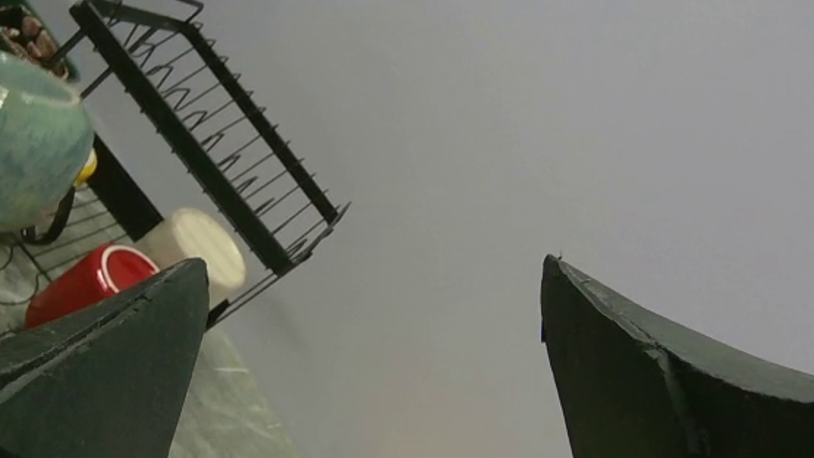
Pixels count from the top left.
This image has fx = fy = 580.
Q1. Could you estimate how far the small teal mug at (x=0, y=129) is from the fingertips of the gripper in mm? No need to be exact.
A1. The separation between the fingertips and the small teal mug at (x=0, y=129) measures 269 mm.

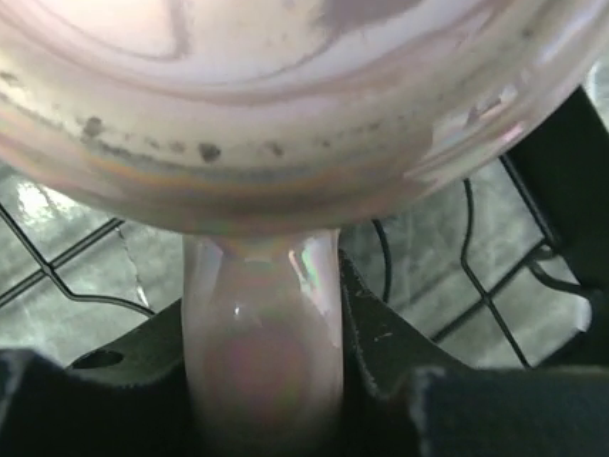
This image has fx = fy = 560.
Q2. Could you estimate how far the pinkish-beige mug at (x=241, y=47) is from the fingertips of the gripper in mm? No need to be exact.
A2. The separation between the fingertips and the pinkish-beige mug at (x=241, y=47) measures 95 mm.

